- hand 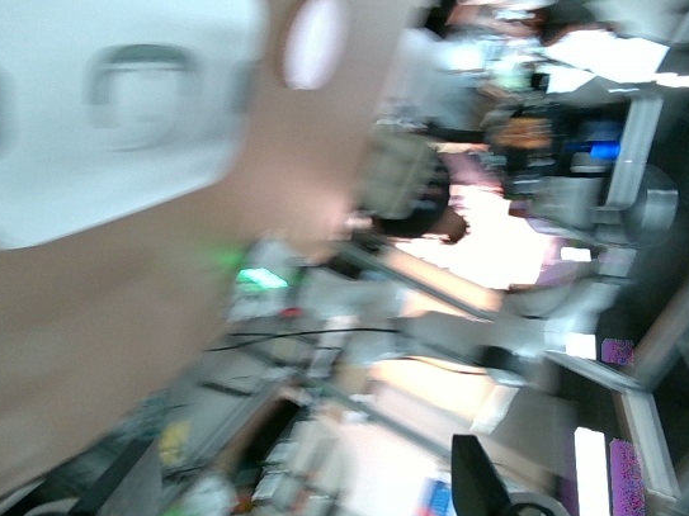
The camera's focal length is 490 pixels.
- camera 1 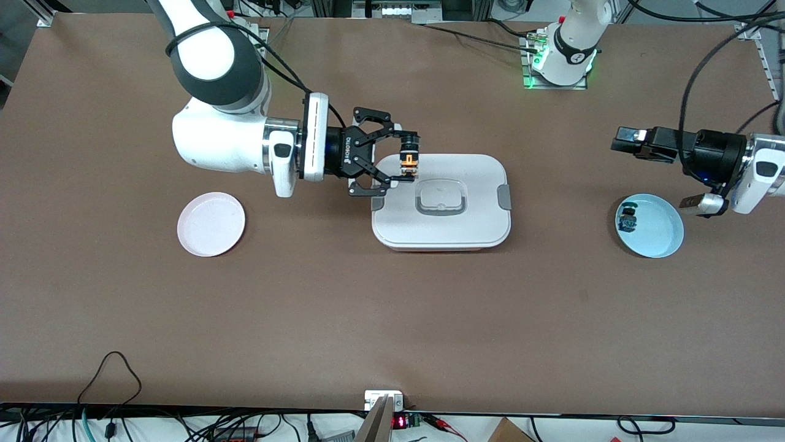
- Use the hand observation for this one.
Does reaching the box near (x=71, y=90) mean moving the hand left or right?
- Left.
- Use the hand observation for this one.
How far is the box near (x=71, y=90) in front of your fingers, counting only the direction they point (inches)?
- Approx. 8.5 inches.
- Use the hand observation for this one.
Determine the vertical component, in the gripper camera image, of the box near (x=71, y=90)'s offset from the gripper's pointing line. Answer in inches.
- Up 6.7 inches.
